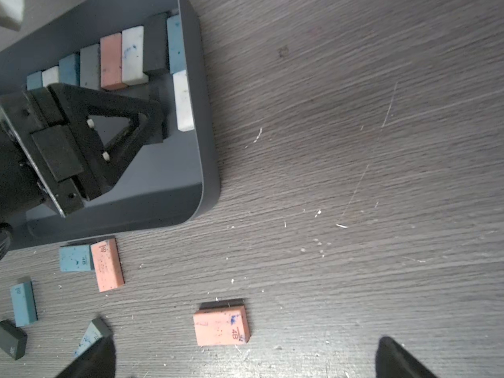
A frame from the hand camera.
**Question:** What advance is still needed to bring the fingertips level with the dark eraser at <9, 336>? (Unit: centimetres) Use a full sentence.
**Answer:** The along-axis distance from the fingertips to the dark eraser at <9, 336> works out to 15.4cm.

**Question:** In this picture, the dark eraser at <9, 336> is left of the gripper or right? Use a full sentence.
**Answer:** Horizontally, the dark eraser at <9, 336> is offset from the gripper to the left.

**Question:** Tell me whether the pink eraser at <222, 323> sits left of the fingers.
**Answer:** Yes

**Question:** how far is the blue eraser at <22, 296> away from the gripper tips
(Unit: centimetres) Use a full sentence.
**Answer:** Distance from the claw tips to the blue eraser at <22, 296> is estimated at 35.4cm.

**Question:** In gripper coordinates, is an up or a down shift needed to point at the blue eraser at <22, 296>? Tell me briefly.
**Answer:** Move the gripper down.

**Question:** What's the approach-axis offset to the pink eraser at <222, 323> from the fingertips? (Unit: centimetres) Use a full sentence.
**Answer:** The approach depth from the fingertips to the pink eraser at <222, 323> is about 8.8cm.

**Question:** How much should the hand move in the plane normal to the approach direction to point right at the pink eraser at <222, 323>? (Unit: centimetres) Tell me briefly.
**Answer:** It's 2.6cm to the left and 9.5cm down.

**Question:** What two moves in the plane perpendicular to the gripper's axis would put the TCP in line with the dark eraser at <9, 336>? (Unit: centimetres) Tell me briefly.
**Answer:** Move 29.6cm to the left and 19.9cm down.

